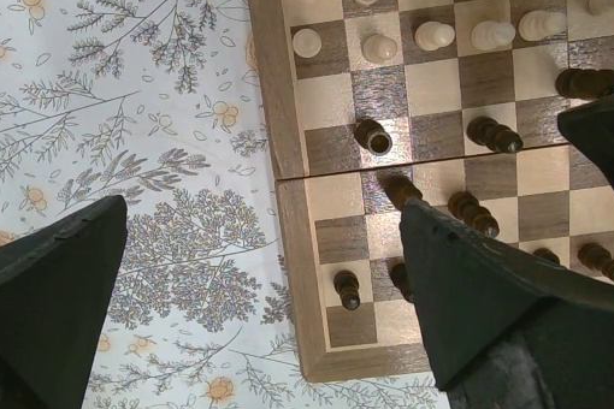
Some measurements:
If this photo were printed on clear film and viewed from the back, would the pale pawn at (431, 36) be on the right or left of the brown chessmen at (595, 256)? right
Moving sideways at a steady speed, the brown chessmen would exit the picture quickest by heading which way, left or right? right
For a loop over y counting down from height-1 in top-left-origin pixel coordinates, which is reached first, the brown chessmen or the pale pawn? the brown chessmen
